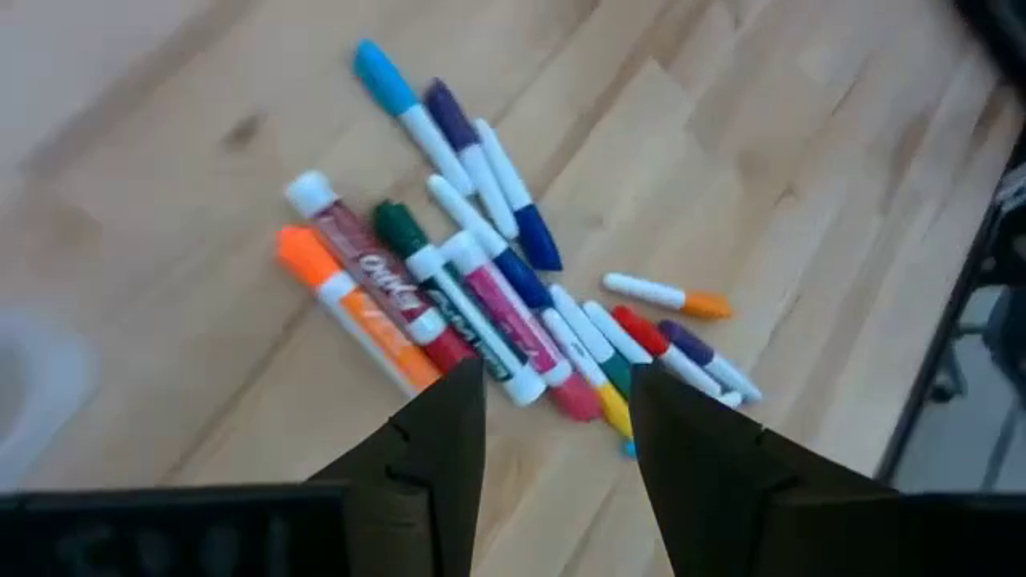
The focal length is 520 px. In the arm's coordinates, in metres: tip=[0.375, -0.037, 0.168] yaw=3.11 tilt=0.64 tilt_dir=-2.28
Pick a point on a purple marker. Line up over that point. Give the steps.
Purple marker: at (678, 335)
Spot straight below the gripper: (415, 374)
Offset right in the image ~ 0.150 m
Offset up in the image ~ 0.021 m
Image right, in the arm's axes = (cos(yaw), sin(yaw)) = (cos(3.11), sin(3.11)) = (-1.000, 0.032)
Image up, in the arm's axes = (-sin(yaw), cos(yaw)) = (-0.032, -1.000)
Move = offset right * image right + offset up * image up = 0.150 * (-1.000, 0.032) + 0.021 * (-0.032, -1.000) = (-0.151, -0.016) m
New position = tip + move = (0.375, -0.037) + (-0.151, -0.016) = (0.224, -0.053) m
Distance to move = sqrt((-0.151)**2 + (-0.016)**2) = 0.152 m
Lined up to begin with (within 0.02 m)? 0.152 >= 0.02, so no
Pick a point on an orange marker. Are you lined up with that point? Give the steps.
Orange marker: at (305, 255)
Spot straight below the gripper: (415, 374)
Offset right in the image ~ -0.047 m
Offset up in the image ~ 0.050 m
Image right, in the arm's axes = (cos(yaw), sin(yaw)) = (cos(3.11), sin(3.11)) = (-1.000, 0.032)
Image up, in the arm's axes = (-sin(yaw), cos(yaw)) = (-0.032, -1.000)
Move = offset right * image right + offset up * image up = -0.047 * (-1.000, 0.032) + 0.050 * (-0.032, -1.000) = (0.045, -0.052) m
New position = tip + move = (0.375, -0.037) + (0.045, -0.052) = (0.420, -0.089) m
Distance to move = sqrt(0.045**2 + (-0.052)**2) = 0.069 m
Lined up (within 0.02 m)? 0.069 >= 0.02, so no
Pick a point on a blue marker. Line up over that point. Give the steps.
Blue marker: at (375, 69)
Spot straight below the gripper: (415, 374)
Offset right in the image ~ -0.022 m
Offset up in the image ~ 0.137 m
Image right, in the arm's axes = (cos(yaw), sin(yaw)) = (cos(3.11), sin(3.11)) = (-1.000, 0.032)
Image up, in the arm's axes = (-sin(yaw), cos(yaw)) = (-0.032, -1.000)
Move = offset right * image right + offset up * image up = -0.022 * (-1.000, 0.032) + 0.137 * (-0.032, -1.000) = (0.018, -0.138) m
New position = tip + move = (0.375, -0.037) + (0.018, -0.138) = (0.393, -0.175) m
Distance to move = sqrt(0.018**2 + (-0.138)**2) = 0.139 m
Lined up to begin with (within 0.02 m)? 0.139 >= 0.02, so no
